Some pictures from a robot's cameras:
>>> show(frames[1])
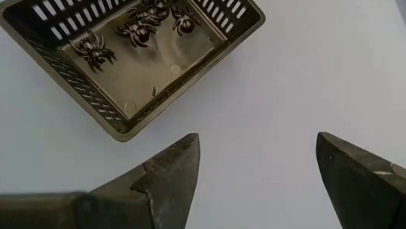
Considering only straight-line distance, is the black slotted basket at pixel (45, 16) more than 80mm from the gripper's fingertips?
yes
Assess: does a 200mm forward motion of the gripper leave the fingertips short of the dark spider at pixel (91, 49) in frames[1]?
no
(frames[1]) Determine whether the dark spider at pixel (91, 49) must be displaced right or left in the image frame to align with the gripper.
right
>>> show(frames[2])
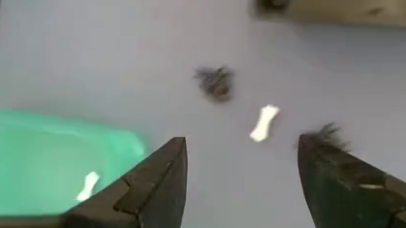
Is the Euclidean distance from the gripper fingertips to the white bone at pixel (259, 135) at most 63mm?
no
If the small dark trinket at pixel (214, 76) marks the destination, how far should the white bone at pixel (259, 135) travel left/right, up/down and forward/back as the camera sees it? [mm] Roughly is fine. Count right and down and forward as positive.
-32, -42, +12
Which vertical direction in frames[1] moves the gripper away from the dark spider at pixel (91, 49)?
down
